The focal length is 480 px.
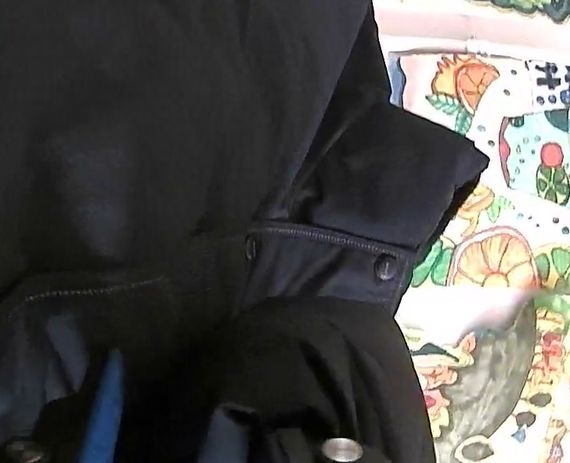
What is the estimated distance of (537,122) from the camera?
470mm

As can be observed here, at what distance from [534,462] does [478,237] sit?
0.275 meters

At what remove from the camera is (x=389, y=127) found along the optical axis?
0.957 ft

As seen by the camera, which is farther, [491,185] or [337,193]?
[491,185]

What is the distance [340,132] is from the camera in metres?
0.272

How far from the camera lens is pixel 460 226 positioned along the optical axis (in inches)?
19.61

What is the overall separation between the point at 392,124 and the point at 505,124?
256 millimetres

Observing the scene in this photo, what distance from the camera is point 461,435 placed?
1.634ft

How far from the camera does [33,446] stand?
2.63 inches

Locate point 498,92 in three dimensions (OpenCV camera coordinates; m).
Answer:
(0.237, -0.146, 0.473)

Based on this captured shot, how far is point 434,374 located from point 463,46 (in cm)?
35.5

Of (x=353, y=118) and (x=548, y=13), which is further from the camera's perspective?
(x=548, y=13)

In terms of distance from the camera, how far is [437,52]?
0.481 meters

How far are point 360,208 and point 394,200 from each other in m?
0.023

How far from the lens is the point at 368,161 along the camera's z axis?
0.923ft

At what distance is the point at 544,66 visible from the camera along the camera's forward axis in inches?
18.18

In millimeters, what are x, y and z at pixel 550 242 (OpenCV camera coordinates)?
(297, 11, 477)

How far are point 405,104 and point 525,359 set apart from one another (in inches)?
12.08

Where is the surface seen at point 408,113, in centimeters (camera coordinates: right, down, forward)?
(8.2, -7.5, 30.1)

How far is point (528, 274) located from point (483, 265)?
5.7 centimetres
